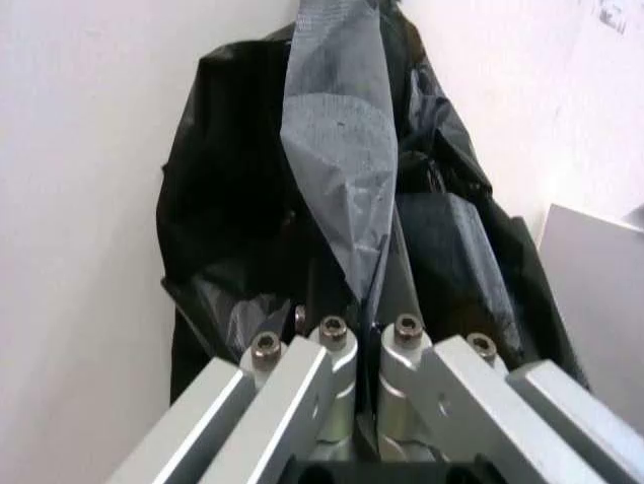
<question>Need depth of the surface at [624, 106] from the camera.</question>
<answer>about 65.9 cm</answer>
<question>What's the length of the vector from the surface at [464, 21] to the surface at [624, 106]?</question>
<answer>about 53.3 cm</answer>
<question>For this image, determine the depth of the surface at [585, 41].</question>
<answer>about 52.1 cm</answer>
<question>What is the distance between the camera and the surface at [556, 52]?</question>
<answer>about 48.3 cm</answer>
